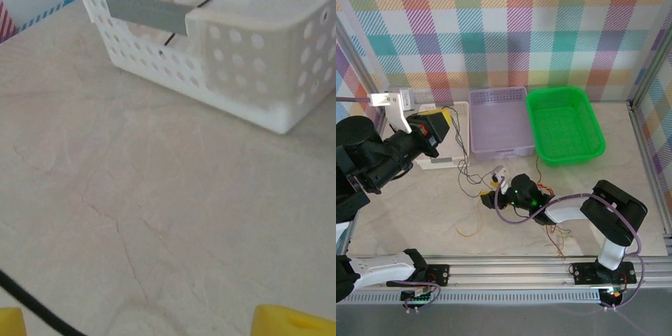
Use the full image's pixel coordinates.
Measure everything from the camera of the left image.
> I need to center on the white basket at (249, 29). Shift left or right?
Right
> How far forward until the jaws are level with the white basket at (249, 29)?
0.140 m
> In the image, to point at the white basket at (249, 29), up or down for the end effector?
Up
